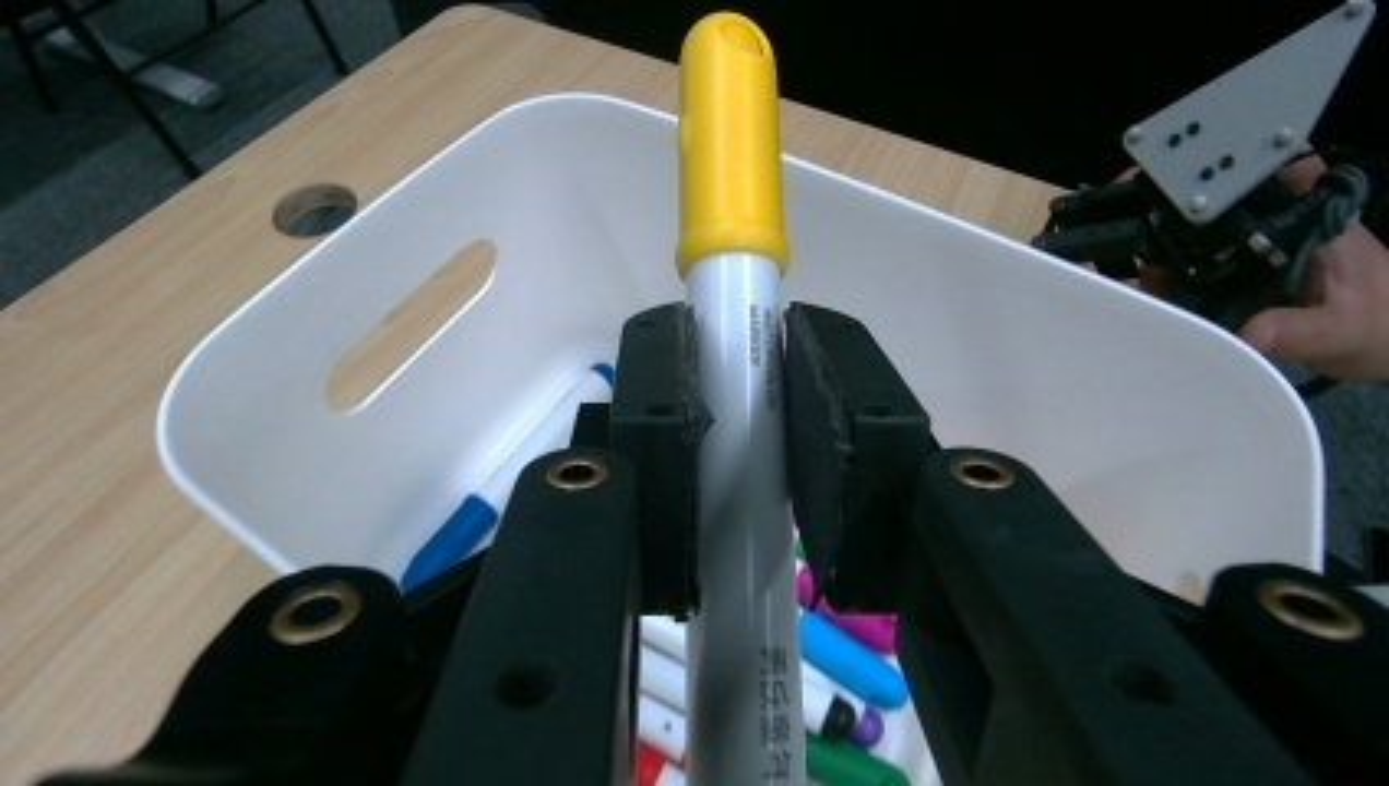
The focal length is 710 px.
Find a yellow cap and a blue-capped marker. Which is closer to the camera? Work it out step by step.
Yellow cap: pixel (732, 126), depth ≈ 12.8 cm
Blue-capped marker: pixel (850, 663), depth ≈ 25.9 cm
Comparison: 12.8 < 25.9
Closer to the camera: yellow cap
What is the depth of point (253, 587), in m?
0.293
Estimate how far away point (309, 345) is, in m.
0.208
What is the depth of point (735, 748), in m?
0.091
